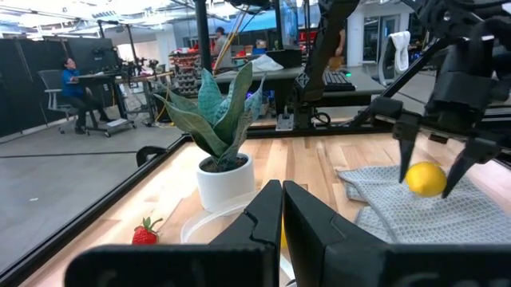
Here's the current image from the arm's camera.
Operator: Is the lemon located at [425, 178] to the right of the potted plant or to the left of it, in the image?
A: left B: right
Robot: B
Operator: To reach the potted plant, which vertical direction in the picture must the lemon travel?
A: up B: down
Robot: A
